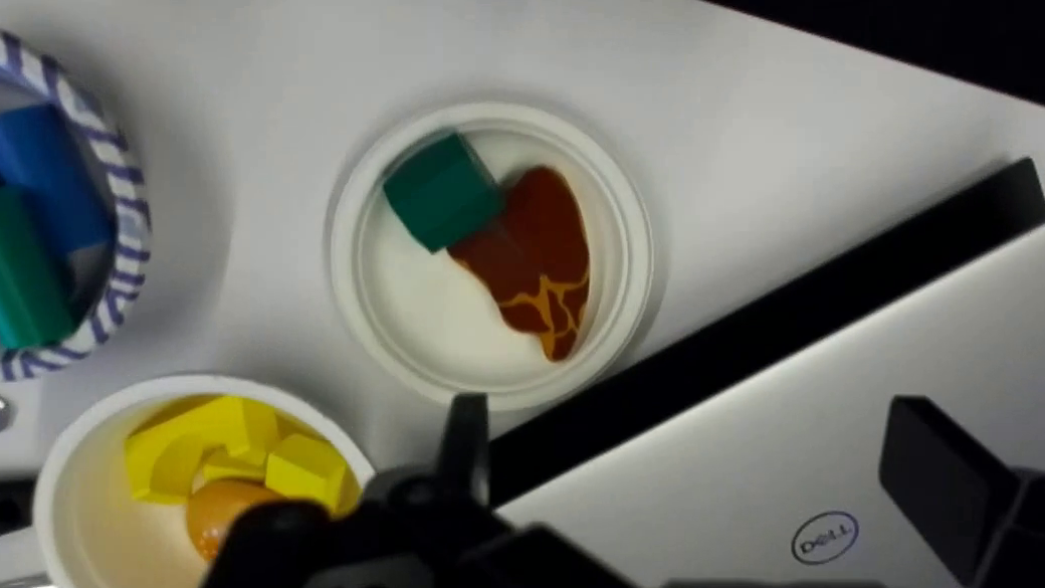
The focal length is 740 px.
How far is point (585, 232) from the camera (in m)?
0.356
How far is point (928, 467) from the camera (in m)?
0.141
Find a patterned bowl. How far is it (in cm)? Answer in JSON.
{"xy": [133, 236], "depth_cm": 30.7}
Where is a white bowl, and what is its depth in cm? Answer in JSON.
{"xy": [62, 518], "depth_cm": 32.4}
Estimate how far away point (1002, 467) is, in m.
0.128
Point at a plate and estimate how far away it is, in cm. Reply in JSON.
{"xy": [409, 317], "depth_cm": 36.2}
